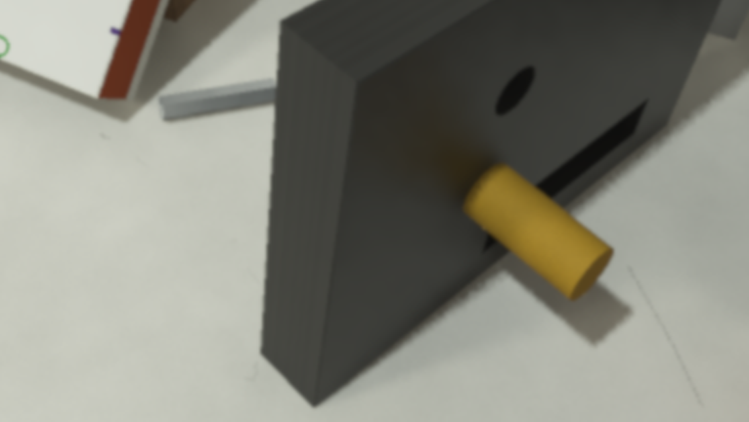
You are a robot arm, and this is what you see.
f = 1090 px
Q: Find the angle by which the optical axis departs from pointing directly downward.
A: 39 deg
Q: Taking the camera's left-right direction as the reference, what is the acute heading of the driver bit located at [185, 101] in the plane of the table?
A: 19 deg
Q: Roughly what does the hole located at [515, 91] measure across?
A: 0.014 metres
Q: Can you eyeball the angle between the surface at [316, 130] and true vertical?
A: 0 deg
